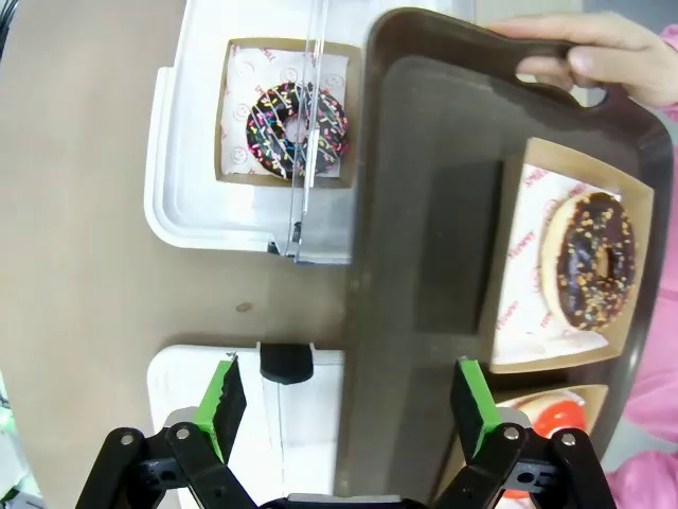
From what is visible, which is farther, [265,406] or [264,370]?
[265,406]

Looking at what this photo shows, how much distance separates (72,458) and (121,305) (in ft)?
0.88

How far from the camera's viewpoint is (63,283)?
0.36 m

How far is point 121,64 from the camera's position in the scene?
0.33 metres

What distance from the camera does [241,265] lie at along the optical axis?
0.40m

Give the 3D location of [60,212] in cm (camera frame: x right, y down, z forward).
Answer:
(-31.4, -5.7, 34.8)

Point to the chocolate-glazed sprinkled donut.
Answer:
(589, 258)

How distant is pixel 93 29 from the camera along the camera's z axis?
0.31 meters

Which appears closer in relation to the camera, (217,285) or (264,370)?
(264,370)

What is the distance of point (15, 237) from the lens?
1.116 ft

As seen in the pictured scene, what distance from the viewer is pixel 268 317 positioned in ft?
1.34

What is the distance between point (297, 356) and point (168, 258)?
172 millimetres

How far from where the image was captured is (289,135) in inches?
13.31

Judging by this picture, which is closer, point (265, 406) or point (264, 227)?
point (264, 227)

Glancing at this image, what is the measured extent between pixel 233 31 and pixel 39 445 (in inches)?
23.82

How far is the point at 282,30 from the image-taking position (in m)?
0.35

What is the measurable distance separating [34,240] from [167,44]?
0.27 metres

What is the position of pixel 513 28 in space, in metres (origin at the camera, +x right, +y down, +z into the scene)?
(0.097, -0.132, 0.171)
